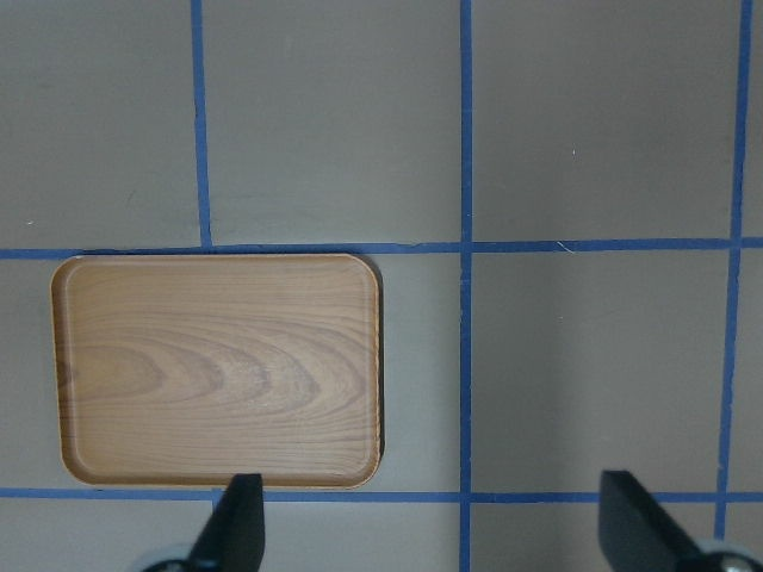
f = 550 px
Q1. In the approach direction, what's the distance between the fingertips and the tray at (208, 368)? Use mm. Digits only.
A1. 366

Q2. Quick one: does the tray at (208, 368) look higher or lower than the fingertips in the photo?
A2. higher

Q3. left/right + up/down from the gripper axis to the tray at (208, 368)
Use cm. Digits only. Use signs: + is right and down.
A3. -18.5, 6.2

